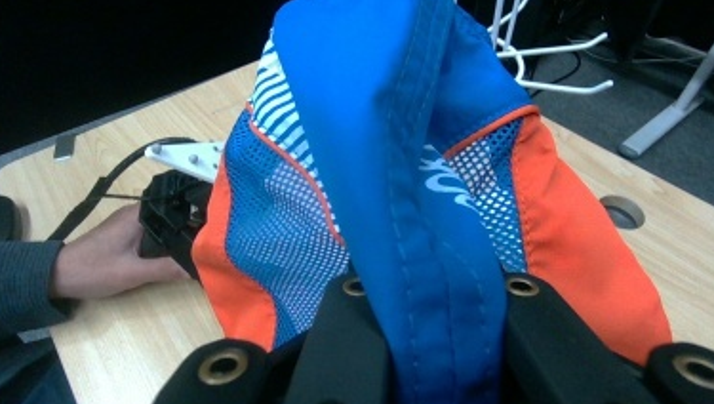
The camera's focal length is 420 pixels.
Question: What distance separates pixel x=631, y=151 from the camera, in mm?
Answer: 1362 millimeters

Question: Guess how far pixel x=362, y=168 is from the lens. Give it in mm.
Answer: 73 millimeters

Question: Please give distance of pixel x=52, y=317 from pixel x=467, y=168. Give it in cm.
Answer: 41.1 centimeters

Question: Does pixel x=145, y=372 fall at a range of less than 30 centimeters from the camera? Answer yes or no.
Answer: no

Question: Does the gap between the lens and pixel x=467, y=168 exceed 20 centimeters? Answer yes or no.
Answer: no

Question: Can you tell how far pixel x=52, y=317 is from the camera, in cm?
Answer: 37.0 centimeters

